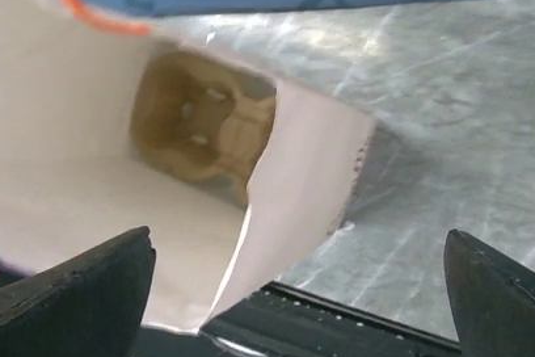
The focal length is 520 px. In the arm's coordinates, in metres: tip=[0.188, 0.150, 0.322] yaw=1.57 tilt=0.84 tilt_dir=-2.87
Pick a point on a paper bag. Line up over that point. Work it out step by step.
Paper bag: at (11, 100)
Spot straight below the gripper: (418, 175)
Error right in the image ≈ -0.244 m
Error up in the image ≈ 0.058 m
Image right, in the arm's axes = (cos(yaw), sin(yaw)) = (cos(1.57), sin(1.57)) = (0.001, 1.000)
Image up, in the arm's axes = (-sin(yaw), cos(yaw)) = (-1.000, 0.001)
Move = error right × image right + error up × image up = -0.244 × (0.001, 1.000) + 0.058 × (-1.000, 0.001) = (-0.058, -0.244) m
Goal = tip + move = (0.188, 0.150) + (-0.058, -0.244) = (0.130, -0.094) m
Length of the move = √((-0.058)² + (-0.244)²) = 0.251 m
Lined up before the move (within 0.02 m)? 0.251 ≥ 0.02, so no
